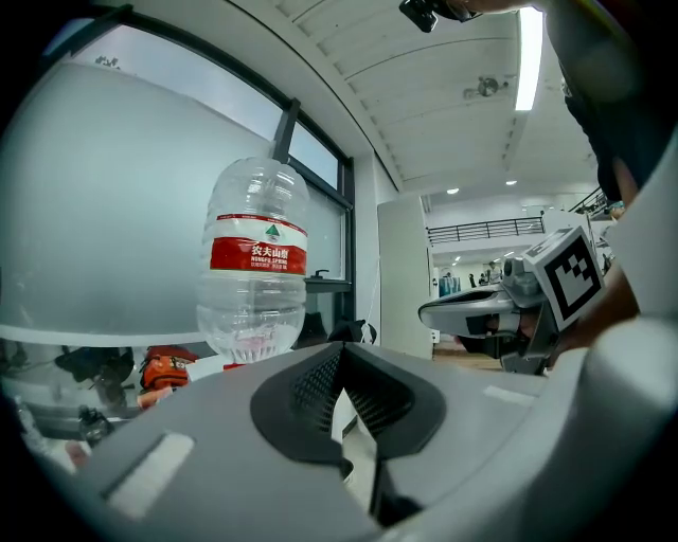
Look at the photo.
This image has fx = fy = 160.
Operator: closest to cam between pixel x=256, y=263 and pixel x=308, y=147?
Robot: Pixel x=256, y=263
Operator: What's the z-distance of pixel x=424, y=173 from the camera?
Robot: 217 centimetres
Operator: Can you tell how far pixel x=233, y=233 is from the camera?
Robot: 23 centimetres
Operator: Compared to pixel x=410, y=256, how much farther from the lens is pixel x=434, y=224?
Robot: 337 centimetres
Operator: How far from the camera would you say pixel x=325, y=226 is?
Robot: 130 centimetres
